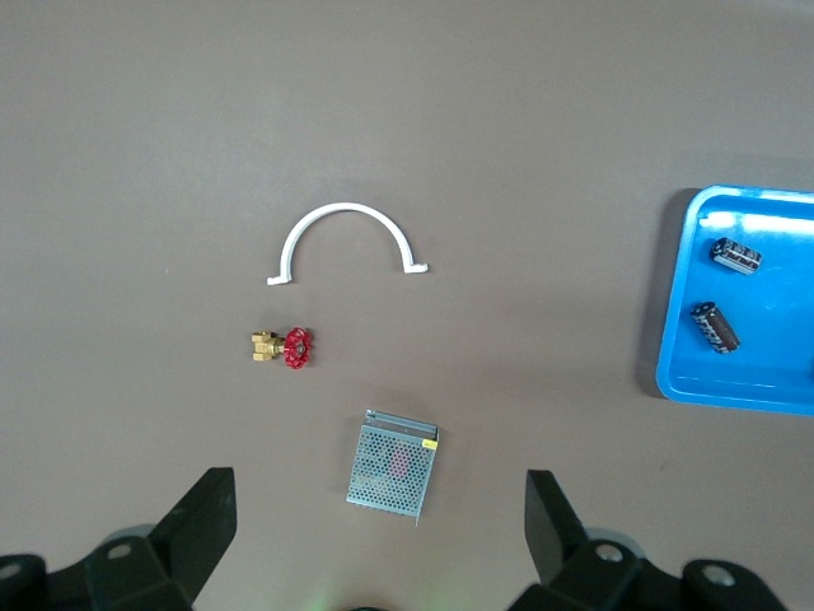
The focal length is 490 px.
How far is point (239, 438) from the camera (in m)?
0.68
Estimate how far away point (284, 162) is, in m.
0.61
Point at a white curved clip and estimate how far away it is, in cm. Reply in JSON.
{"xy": [411, 267], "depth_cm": 60.2}
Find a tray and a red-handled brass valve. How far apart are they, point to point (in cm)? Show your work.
Tray: at (767, 304), depth ≈ 61.0 cm
Red-handled brass valve: at (295, 346), depth ≈ 61.6 cm
Difference in the image plane ≈ 59.2 cm
Depth difference = 61.6 − 61.0 = 0.6 cm
Total distance = √(difference in the image plane² + depth difference²) = √(59.2² + 0.6²) = 59.2 cm
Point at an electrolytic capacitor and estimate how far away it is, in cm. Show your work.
Position in the image: (707, 317)
Edge pixels: (700, 305), (731, 351)
Apparent span = √((731 − 700)² + (351 − 305)²) = 55 px
True span ≈ 6.7 cm
Depth = focal length × true span ÷ apparent span = 490 × 6.7 ÷ 55 = 59.7 cm
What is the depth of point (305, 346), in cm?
62.9
